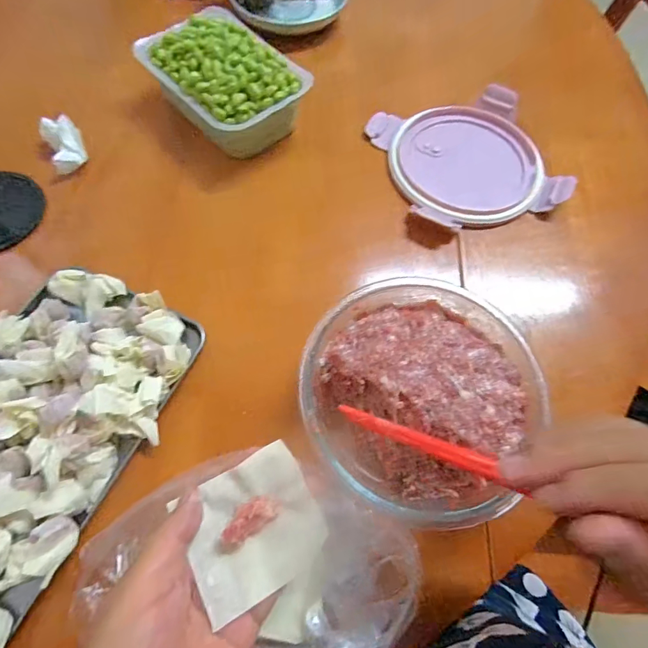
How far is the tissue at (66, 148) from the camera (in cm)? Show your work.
Edge pixels: (44, 117), (68, 174)
Real size ≈ 6.2 cm
Size in pixels = √((68 - 44)² + (174 - 117)²) = 62 px
Focal length ≈ 400 px
Depth = focal length · real size / size in pixels = 400 · 6.2 / 62 = 40.0 cm
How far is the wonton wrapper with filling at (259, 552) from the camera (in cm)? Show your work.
Edge pixels: (193, 577), (317, 503)
Real size ≈ 8.2 cm
Size in pixels = √((317 - 193)² + (577 - 503)²) = 144 px
Depth = focal length · real size / size in pixels = 400 · 8.2 / 144 = 22.8 cm
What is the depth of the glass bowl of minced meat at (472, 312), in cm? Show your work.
Edge pixels: (298, 402), (550, 402)
Real size ≈ 19.0 cm
Size in pixels = 550 - 298 = 252 px
Depth = focal length · real size / size in pixels = 400 · 19.0 / 252 = 30.2 cm
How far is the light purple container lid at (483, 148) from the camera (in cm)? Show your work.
Edge pixels: (365, 127), (576, 185)
Real size ≈ 23.5 cm
Size in pixels = √((576 - 365)² + (185 - 127)²) = 219 px
Depth = focal length · real size / size in pixels = 400 · 23.5 / 219 = 42.9 cm
